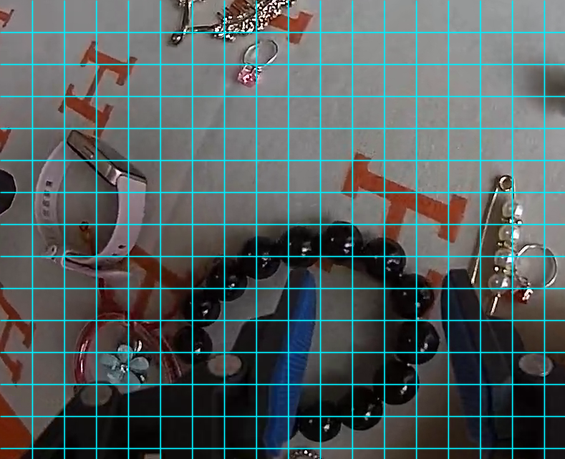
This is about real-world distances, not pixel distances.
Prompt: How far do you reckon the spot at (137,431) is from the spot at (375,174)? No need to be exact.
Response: 12cm

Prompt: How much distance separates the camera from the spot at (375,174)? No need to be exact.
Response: 16cm

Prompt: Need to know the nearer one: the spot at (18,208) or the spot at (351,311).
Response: the spot at (351,311)

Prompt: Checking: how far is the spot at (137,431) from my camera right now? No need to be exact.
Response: 8cm

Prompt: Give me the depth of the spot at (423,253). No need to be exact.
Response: 15cm

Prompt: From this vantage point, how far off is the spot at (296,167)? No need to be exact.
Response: 17cm

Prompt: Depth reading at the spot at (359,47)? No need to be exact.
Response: 17cm

